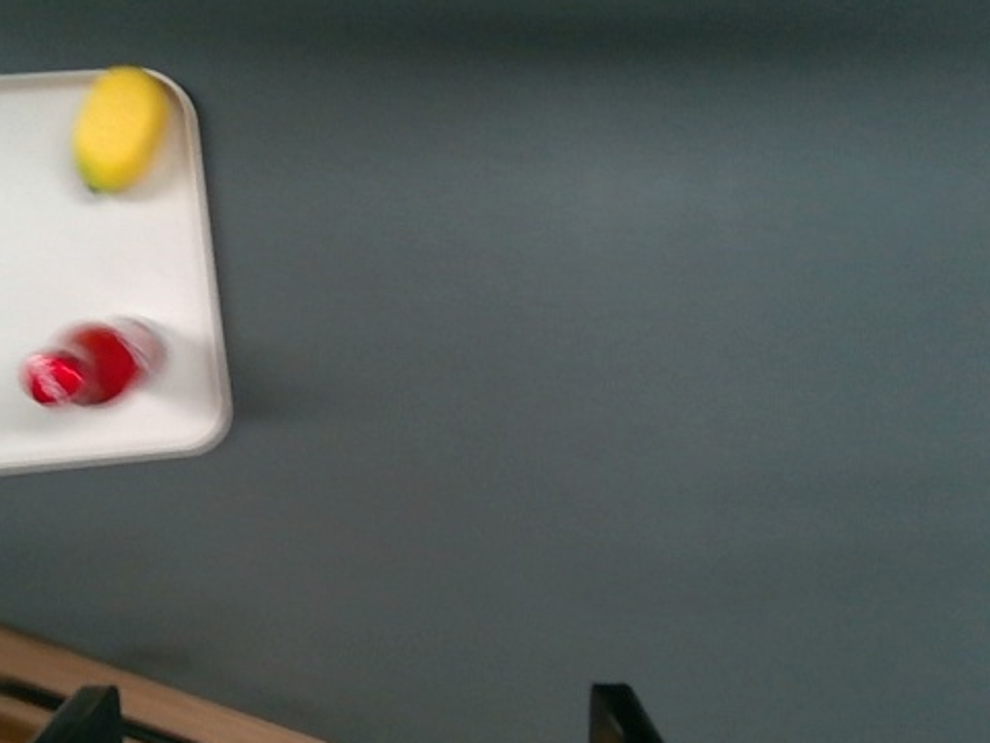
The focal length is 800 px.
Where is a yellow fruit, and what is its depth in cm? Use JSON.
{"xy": [124, 114], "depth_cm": 49.9}
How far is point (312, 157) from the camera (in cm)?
56.1
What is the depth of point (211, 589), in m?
0.604
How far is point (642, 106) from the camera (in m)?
0.583
